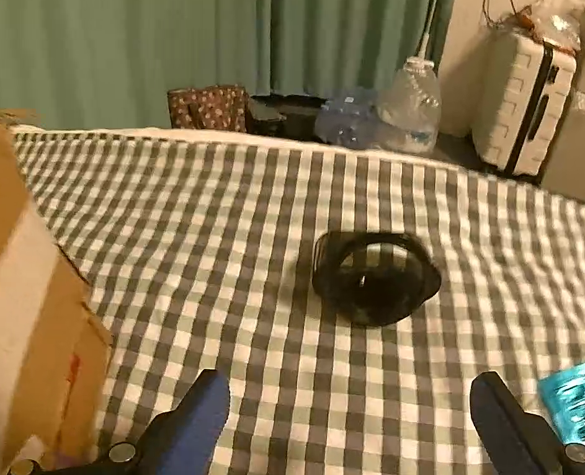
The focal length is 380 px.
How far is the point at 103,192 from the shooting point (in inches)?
12.57

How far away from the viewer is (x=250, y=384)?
202mm

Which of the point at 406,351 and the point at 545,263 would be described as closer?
the point at 406,351

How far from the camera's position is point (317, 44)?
172.0 centimetres

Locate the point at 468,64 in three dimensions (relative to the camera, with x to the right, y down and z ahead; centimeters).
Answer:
(77.9, -82.7, 151.1)

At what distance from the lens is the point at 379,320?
8.31 inches

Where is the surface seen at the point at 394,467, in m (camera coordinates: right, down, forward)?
(0.049, 0.116, 0.163)

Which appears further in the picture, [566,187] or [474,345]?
[566,187]

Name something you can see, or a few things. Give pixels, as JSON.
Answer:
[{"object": "black strap", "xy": [373, 279]}]

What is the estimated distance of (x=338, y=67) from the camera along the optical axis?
69.91 inches

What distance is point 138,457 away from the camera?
0.225ft

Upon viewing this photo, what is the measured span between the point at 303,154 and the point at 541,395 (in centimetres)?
26.8

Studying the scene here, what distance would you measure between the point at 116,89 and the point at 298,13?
3.596 ft

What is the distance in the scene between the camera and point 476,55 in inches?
57.77

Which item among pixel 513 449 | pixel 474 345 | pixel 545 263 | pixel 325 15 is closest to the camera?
pixel 513 449

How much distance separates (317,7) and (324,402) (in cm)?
184.4

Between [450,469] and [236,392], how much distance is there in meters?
0.12

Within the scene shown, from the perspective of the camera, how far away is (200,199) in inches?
12.08
